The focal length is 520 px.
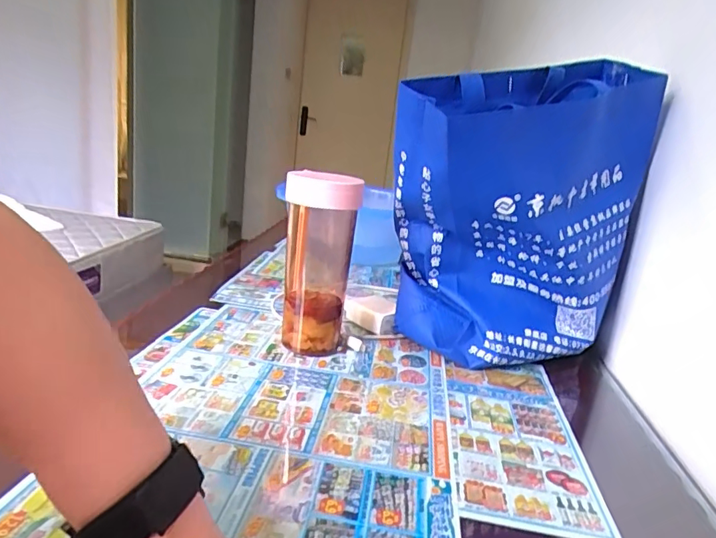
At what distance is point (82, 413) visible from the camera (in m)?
0.236

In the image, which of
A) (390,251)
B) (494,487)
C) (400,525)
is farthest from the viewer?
(390,251)

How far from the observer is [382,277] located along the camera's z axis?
93.7cm

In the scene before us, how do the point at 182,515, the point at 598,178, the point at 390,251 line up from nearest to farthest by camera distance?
the point at 182,515
the point at 598,178
the point at 390,251

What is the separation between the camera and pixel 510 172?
566mm

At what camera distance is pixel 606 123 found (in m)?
0.553

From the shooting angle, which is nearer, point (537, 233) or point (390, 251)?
point (537, 233)

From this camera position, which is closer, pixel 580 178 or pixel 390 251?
pixel 580 178

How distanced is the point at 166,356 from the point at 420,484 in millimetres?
297

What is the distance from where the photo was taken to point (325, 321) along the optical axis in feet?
1.893

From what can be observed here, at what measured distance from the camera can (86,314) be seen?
262 millimetres

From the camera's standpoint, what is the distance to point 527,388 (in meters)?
0.571

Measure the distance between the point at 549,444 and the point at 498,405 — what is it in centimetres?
6.8

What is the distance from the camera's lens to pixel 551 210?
0.536m

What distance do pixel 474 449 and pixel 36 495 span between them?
0.324 meters

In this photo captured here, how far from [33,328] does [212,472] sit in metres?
0.190

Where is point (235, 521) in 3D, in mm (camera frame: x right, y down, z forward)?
(-78, 161, 335)

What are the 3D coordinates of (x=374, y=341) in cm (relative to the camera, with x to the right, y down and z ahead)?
(2.0, 8.8, 63.7)

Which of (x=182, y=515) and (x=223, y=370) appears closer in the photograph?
(x=182, y=515)

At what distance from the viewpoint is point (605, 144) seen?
1.850 ft

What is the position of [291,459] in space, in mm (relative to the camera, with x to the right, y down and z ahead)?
(-51, 147, 403)

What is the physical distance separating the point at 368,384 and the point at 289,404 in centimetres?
9.2

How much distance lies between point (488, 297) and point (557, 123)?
21.6 cm
